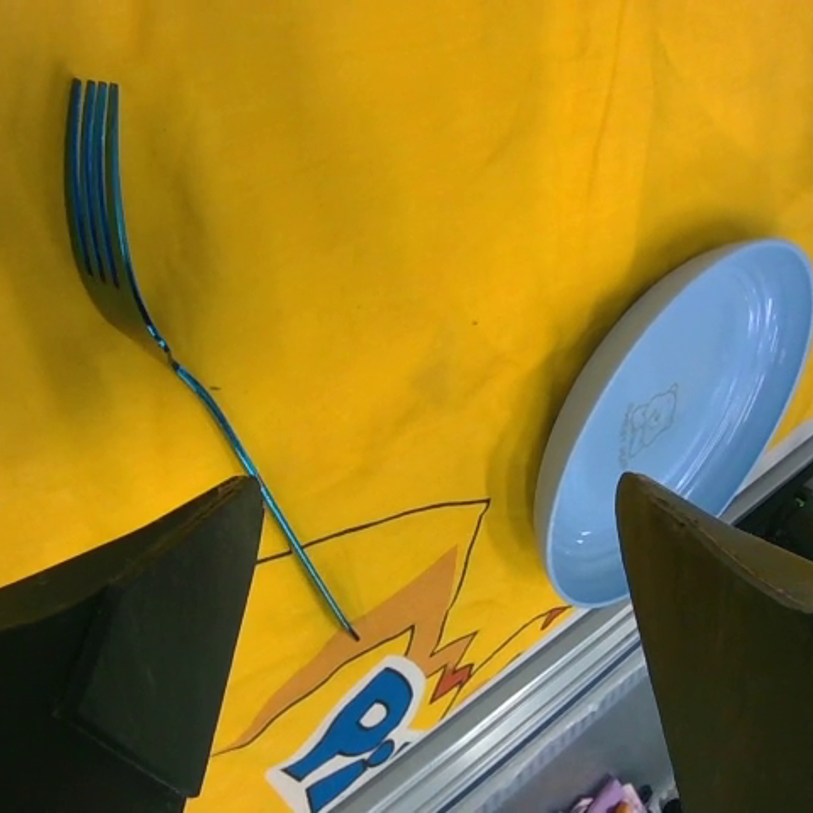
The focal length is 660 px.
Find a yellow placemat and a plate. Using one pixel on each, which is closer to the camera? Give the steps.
Yellow placemat: pixel (398, 207), depth: about 18.7 cm
Plate: pixel (678, 402), depth: about 34.3 cm
Depths: 18.7 < 34.3
Closer: yellow placemat
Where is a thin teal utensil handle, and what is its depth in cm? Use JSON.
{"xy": [192, 381], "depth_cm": 16.9}
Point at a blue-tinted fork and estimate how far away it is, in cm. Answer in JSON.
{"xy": [94, 182], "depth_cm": 13.3}
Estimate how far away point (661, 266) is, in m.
0.277
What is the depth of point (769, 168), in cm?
29.5
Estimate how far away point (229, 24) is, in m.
0.139
